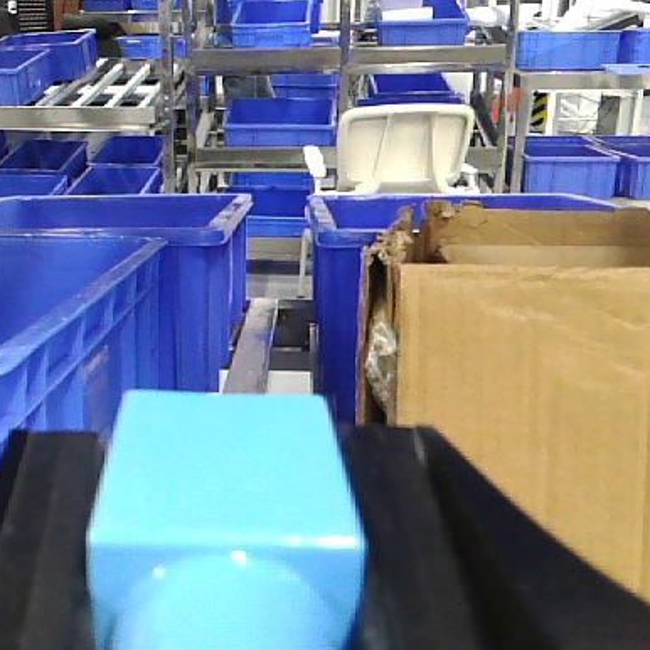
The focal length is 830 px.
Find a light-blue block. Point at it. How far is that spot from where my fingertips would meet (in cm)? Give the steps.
Where the fingertips would meet: pixel (217, 471), depth ≈ 12.0 cm
Light-blue block: pixel (228, 541), depth ≈ 8.9 cm
Ahead = object depth - fingertip depth = 8.9 - 12.0 = -3.1 cm
Right of the fingertips ≈ 0.1 cm
Down from the fingertips ≈ -0.1 cm
Total distance = √(ahead² + right² + down²) = √((-3.1)² + 0.1² + (-0.1)²) = 3.1 cm
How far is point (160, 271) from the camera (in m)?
0.68
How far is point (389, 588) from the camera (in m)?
0.09
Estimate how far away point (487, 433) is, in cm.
38.2
